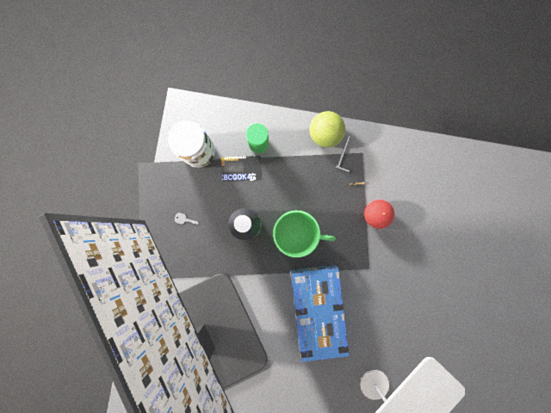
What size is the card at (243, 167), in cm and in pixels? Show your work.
True size ≈ 8.2 cm
Opposite edges: (222, 169), (260, 167)
Apparent size = √((260 - 222)² + (169 - 167)²) = 38 px
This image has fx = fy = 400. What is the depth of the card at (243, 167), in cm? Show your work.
Depth = focal length · true size / apparent size = 400 · 8.2 / 38 = 86.3 cm
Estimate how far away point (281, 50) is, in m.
1.66
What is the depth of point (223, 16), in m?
1.67
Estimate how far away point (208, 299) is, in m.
0.84
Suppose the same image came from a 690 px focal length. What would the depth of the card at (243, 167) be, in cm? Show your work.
Depth = focal length · true size / apparent size = 690 · 8.2 / 38 = 148.9 cm
